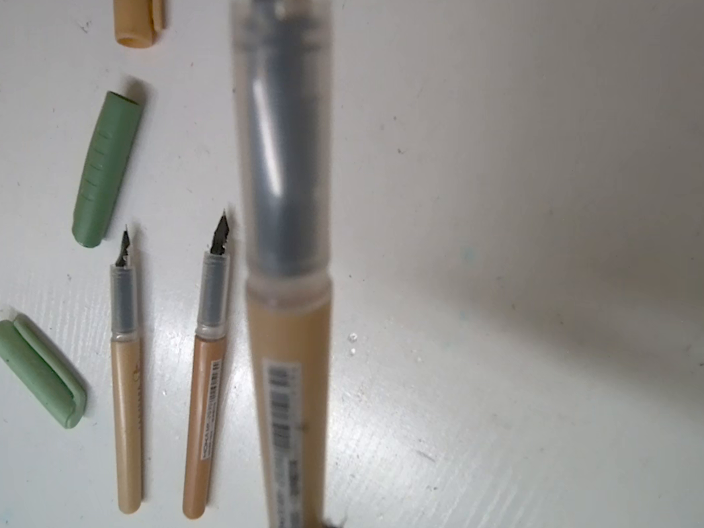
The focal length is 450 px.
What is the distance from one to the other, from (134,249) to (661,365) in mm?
193

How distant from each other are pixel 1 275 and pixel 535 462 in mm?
243

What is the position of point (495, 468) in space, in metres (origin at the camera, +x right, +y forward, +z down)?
(0.050, 0.162, 0.069)

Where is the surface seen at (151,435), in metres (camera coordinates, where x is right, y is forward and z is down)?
(-0.093, 0.189, 0.075)

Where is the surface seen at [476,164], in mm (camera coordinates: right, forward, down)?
(38, 153, -29)

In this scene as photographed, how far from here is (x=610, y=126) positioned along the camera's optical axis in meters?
0.146

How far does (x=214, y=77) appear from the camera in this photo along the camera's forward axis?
0.541ft

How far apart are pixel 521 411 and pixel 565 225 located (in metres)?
0.060

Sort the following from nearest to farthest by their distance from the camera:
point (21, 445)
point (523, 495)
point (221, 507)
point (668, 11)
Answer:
point (668, 11), point (523, 495), point (221, 507), point (21, 445)

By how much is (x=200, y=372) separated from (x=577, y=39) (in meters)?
0.162

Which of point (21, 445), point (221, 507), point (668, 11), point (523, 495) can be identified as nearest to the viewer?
point (668, 11)

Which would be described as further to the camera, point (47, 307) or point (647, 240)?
point (47, 307)

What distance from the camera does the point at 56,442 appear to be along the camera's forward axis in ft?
0.659

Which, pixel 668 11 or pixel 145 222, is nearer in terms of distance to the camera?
pixel 668 11

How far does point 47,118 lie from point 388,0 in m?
0.145

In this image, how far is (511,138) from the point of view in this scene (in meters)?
0.150

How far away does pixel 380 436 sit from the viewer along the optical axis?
6.64 inches

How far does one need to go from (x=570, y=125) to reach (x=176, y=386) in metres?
0.171

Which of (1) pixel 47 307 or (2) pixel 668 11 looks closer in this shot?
(2) pixel 668 11

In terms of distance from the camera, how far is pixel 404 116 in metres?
0.155

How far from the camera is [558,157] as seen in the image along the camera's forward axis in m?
0.149

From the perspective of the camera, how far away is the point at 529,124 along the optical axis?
5.87 inches

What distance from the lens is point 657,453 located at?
152mm
